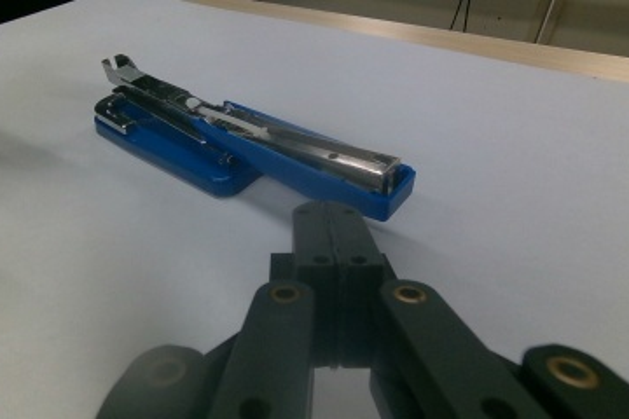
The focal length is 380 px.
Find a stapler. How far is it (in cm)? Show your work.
Pixel: (219, 144)
Edges: (231, 194), (261, 114)
Span in pixels = √((261 - 231)² + (194 - 114)²) = 85 px
True span ≈ 4.3 cm
Depth = focal length · true span / span in pixels = 380 · 4.3 / 85 = 19.2 cm
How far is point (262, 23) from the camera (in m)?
0.387
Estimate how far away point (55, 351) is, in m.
0.143
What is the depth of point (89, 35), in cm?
40.1
